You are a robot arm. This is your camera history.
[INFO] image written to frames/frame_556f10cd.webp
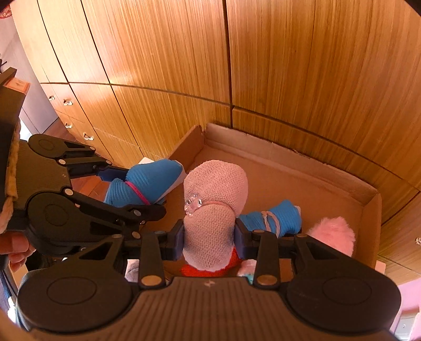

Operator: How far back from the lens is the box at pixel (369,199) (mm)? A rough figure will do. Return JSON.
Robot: {"value_mm": 211}
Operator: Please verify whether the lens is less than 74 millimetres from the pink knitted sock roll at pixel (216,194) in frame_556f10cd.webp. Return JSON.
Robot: {"value": false}
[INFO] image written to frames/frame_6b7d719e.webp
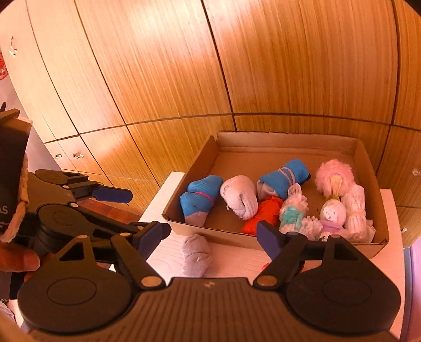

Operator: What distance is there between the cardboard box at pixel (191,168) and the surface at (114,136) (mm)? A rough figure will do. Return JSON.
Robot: {"value_mm": 371}
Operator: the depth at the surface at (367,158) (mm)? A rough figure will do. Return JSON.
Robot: {"value_mm": 231}
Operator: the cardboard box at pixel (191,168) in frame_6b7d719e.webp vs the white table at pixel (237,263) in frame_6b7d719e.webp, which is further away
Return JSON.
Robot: {"value": "cardboard box"}
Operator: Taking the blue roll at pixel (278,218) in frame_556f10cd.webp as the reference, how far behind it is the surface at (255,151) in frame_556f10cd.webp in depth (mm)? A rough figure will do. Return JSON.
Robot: {"value_mm": 88}
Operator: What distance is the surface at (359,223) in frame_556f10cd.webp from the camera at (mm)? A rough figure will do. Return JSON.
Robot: {"value_mm": 212}
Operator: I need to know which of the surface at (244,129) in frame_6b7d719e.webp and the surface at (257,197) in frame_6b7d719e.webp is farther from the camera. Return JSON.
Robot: {"value": "surface at (244,129) in frame_6b7d719e.webp"}
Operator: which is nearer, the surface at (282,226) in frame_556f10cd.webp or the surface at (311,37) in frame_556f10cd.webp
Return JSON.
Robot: {"value": "surface at (311,37) in frame_556f10cd.webp"}
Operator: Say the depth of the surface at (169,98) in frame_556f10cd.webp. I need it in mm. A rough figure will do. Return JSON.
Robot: {"value_mm": 312}
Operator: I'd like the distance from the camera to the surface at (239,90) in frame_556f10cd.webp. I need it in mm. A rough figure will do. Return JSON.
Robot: {"value_mm": 228}
